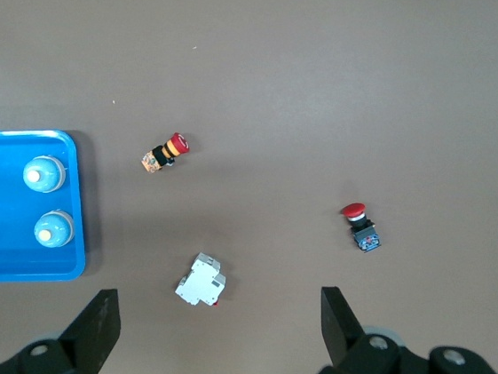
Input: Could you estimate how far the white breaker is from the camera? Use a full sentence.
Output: Seen from the camera, the white breaker lies at a depth of 58.3 cm.
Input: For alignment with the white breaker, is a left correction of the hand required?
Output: yes
